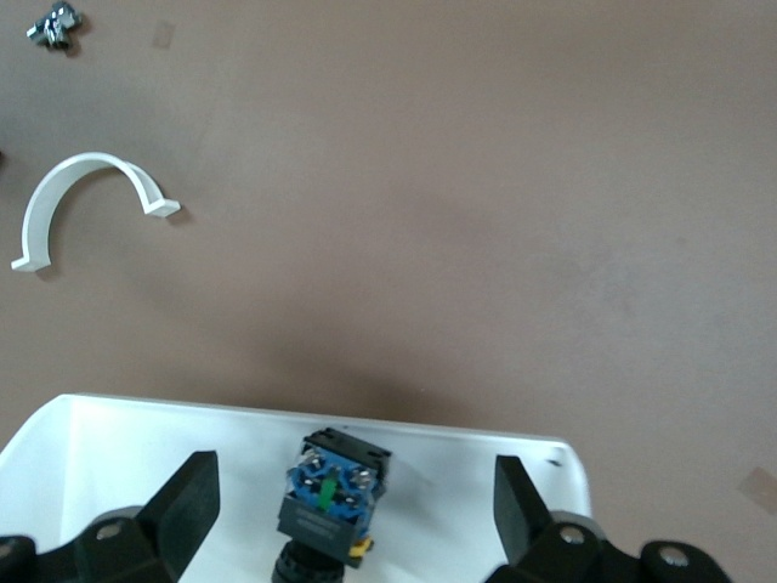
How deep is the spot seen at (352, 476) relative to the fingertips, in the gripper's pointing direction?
23 mm or so.
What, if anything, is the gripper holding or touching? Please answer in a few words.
Nothing at all.
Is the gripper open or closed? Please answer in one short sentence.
The gripper is open.
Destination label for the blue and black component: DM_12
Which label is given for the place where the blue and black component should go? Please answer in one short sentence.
The destination label is DM_12.
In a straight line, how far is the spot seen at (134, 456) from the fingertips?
roughly 148 mm
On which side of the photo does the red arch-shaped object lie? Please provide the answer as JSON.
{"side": "left", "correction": "The arch-shaped object is white, not red."}
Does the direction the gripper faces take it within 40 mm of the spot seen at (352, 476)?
Yes.
